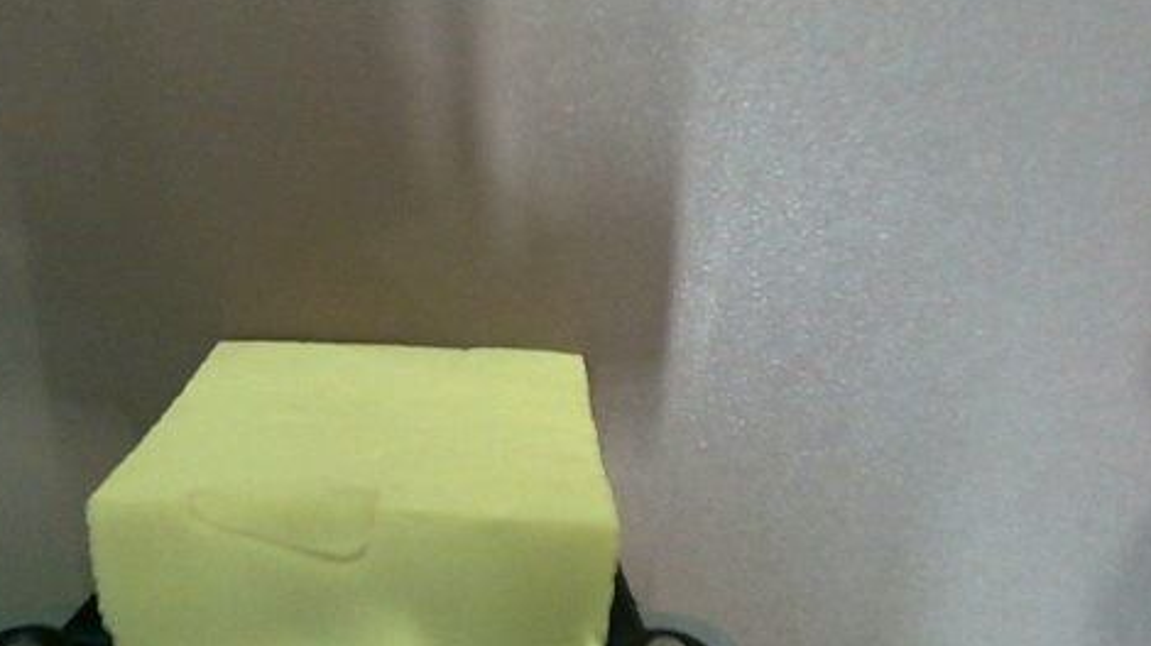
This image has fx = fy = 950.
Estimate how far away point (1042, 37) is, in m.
0.142
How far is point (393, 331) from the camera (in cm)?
16.3
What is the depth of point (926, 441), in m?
0.163
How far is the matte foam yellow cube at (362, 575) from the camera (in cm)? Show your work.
Physical size ≈ 5.9 cm
Edge pixels: (96, 575), (613, 575)
Size in pixels = 613 - 96 = 517 px
Depth = focal length · physical size / size in pixels = 950 · 5.9 / 517 = 10.8 cm
